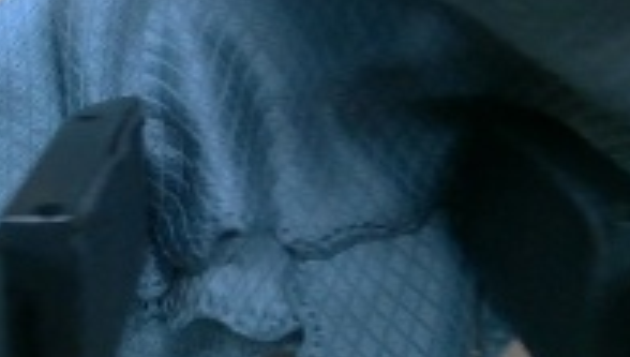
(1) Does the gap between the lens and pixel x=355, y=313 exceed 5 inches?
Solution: Nope
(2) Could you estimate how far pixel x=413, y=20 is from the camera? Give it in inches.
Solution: 3.3
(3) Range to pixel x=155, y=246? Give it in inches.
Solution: 3.6
